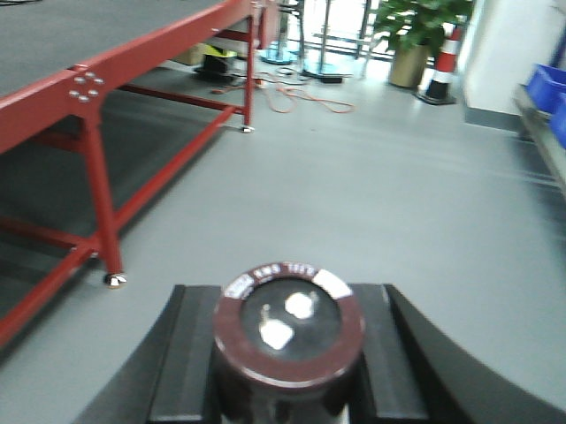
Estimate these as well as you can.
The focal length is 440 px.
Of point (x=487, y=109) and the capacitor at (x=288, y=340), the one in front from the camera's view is the capacitor at (x=288, y=340).
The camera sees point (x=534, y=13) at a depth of 8 feet.
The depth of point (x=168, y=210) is 6 feet.
